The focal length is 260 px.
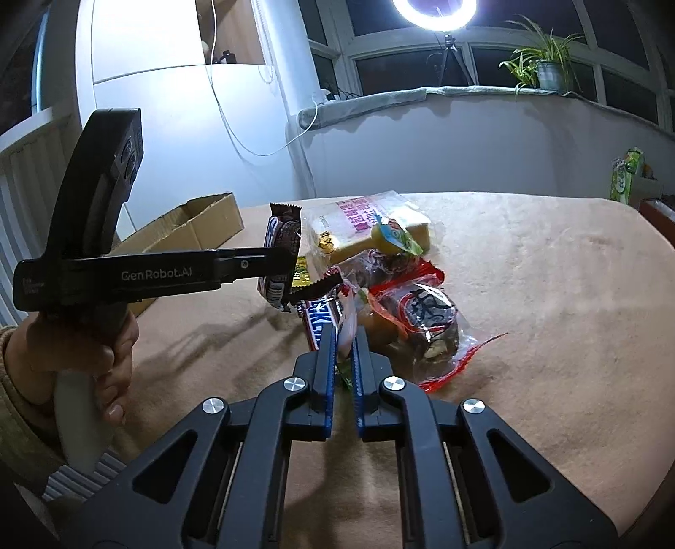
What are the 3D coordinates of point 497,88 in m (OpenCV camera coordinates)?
(0.449, -0.506, 0.501)

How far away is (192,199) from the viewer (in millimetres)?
501

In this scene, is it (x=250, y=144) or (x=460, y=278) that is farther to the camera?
(x=250, y=144)

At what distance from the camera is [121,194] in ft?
0.395

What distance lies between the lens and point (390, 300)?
0.487ft

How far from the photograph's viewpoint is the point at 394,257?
18.0 cm

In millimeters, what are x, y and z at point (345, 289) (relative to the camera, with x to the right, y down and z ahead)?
(4, 15, 181)

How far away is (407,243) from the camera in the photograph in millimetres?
179

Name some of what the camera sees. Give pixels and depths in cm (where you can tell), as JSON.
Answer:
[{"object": "cardboard box", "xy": [190, 224], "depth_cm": 31.4}, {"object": "yellow jelly cup", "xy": [394, 241], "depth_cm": 17.1}, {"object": "thin white sachet", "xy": [347, 325]}]

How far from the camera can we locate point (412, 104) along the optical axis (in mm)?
633

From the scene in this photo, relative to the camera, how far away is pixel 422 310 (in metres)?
0.132

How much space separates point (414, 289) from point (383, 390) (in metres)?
0.083

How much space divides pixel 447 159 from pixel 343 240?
0.637m

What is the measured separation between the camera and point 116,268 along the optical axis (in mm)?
77

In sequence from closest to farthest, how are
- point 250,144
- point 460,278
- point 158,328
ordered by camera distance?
point 460,278 < point 158,328 < point 250,144

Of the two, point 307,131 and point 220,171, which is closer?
point 220,171

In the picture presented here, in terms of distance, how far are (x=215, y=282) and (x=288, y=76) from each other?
3.119 ft

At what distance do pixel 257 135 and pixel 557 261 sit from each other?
766 millimetres
